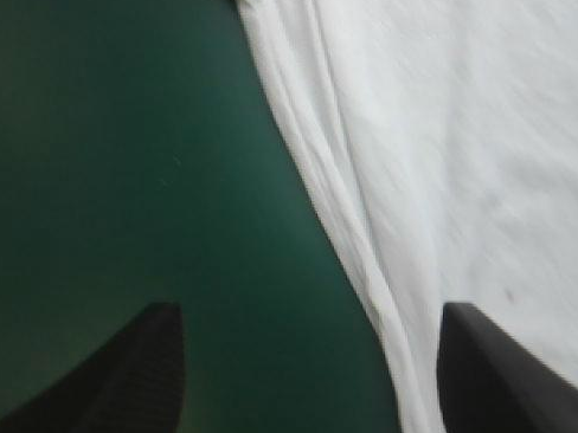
Q1. In terms of distance from the camera, does pixel (146, 362) exceed pixel (466, 107)?
A1. No.

Q2. Find the depth of pixel (440, 225).
A2. 28.9 cm.

Q3. Give me the depth of pixel (487, 6).
A3. 29.9 cm.

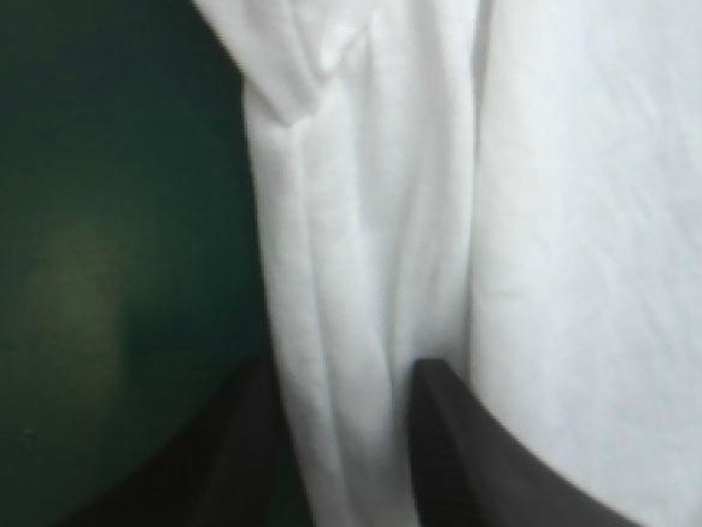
Q4. Find the depth of pixel (486, 158).
A4. 11.4 cm.

Q5. Give me the depth of pixel (349, 290).
A5. 11.1 cm.

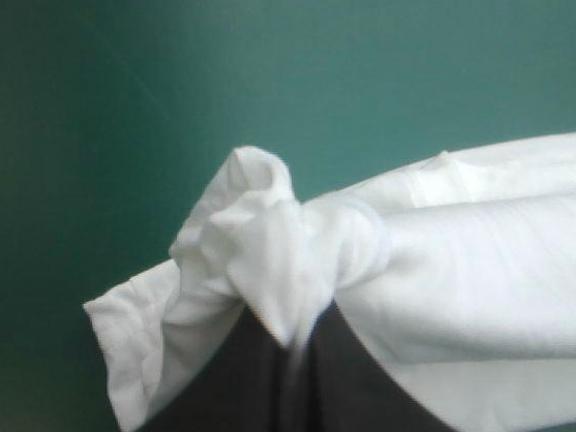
Q6. Find the depth of pixel (559, 88).
A6. 25.1 cm.

Q7. Give me the depth of pixel (454, 218).
A7. 19.8 cm.

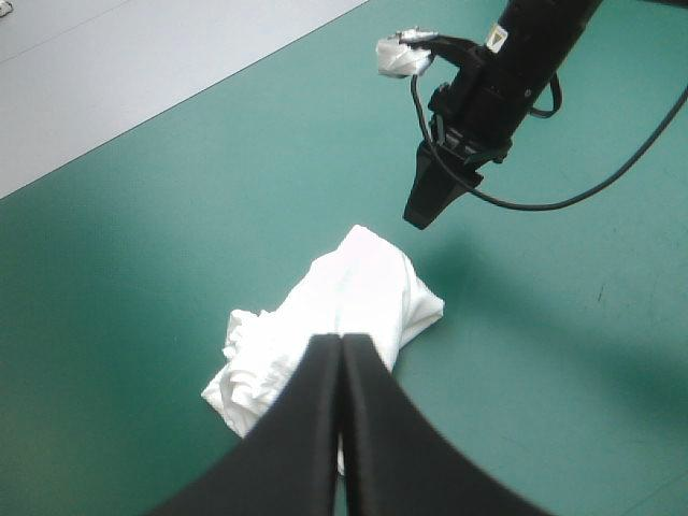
Q8. Find the depth of pixel (128, 397).
A8. 49.7 cm.

Q9. Give me the depth of pixel (489, 327).
A9. 49.7 cm.

